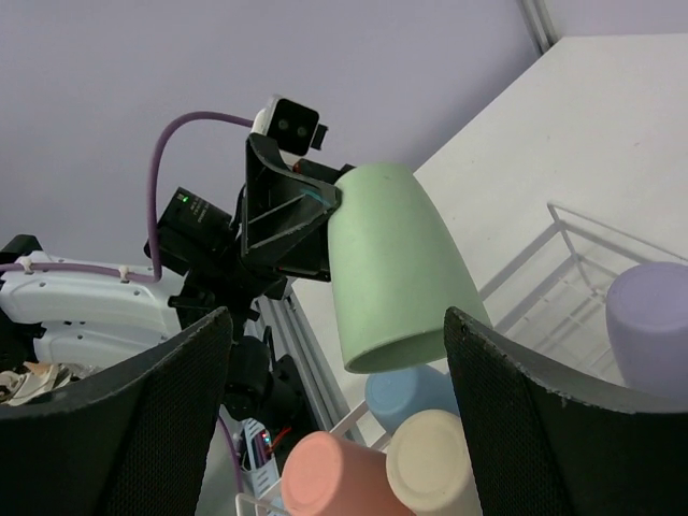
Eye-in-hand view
Query: From the camera's view, is it false that the beige cup @ x=431, y=478 is to the right of the gripper?
Result: no
Query: In a photo editor, should I drag the purple cup @ x=648, y=296 left or right to bring it horizontally closer to the blue cup @ x=398, y=395?
Result: left
Query: After a pan to centre the purple cup @ x=648, y=296 that stops halfway, on which side of centre does the purple cup @ x=648, y=296 remain, right or left?
Result: right
Query: Which of the blue cup @ x=398, y=395 or the purple cup @ x=648, y=296 survives longer if the picture is cropped downward from its top?
Result: the blue cup
